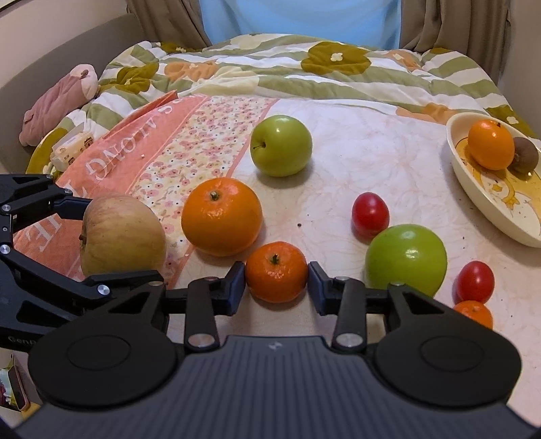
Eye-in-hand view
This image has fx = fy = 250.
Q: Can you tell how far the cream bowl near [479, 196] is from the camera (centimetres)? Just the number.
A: 15.8
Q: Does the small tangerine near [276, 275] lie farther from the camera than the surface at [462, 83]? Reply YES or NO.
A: NO
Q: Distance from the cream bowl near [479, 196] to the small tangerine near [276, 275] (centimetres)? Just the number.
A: 17.8
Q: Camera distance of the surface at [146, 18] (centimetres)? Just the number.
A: 106.5
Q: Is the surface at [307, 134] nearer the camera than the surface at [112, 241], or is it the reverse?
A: surface at [112, 241]
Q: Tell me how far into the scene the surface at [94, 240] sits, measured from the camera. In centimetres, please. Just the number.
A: 12.1
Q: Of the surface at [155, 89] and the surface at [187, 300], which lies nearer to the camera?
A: surface at [187, 300]
